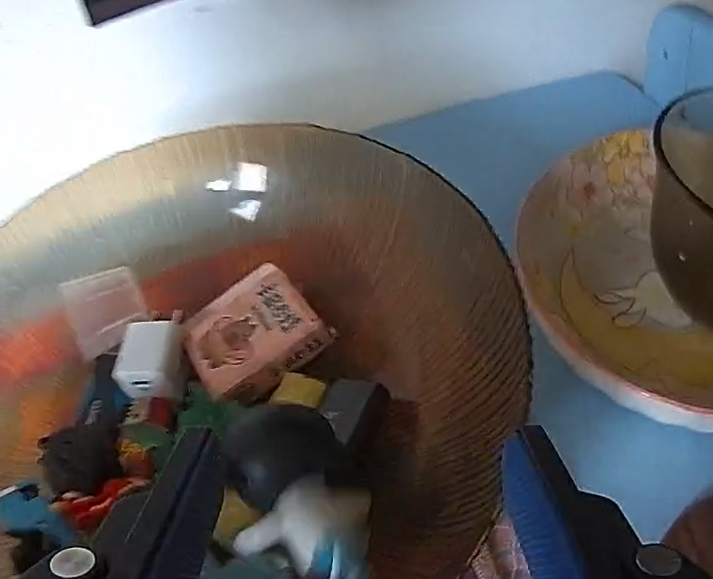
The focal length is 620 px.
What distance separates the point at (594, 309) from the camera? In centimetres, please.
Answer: About 27.1 centimetres from the camera.
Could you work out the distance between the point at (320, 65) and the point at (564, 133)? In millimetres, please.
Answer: Looks like 162 millimetres.
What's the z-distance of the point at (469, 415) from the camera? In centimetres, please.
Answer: Close to 20.3 centimetres.
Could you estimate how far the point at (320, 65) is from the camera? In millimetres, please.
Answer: Estimated at 370 millimetres.
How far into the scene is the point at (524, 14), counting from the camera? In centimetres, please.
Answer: Around 37.5 centimetres.
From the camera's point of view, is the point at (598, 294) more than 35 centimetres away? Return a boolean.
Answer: false
